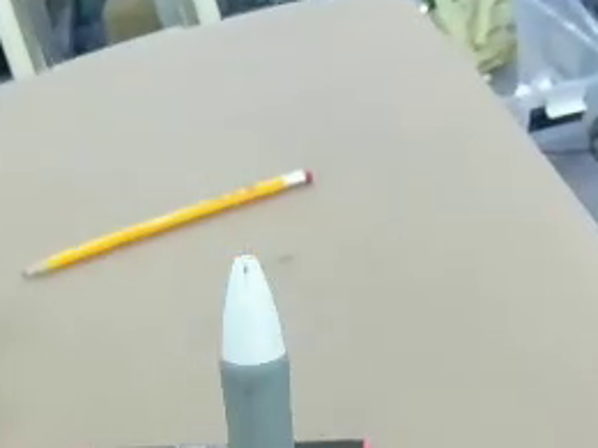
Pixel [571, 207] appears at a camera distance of forty-six centimetres.
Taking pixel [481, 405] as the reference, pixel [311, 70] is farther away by twenty-five centimetres.
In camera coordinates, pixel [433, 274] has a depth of forty-three centimetres.
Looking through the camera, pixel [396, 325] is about forty-one centimetres away.
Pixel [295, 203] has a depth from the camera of forty-nine centimetres.
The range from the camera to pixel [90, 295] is forty-six centimetres.
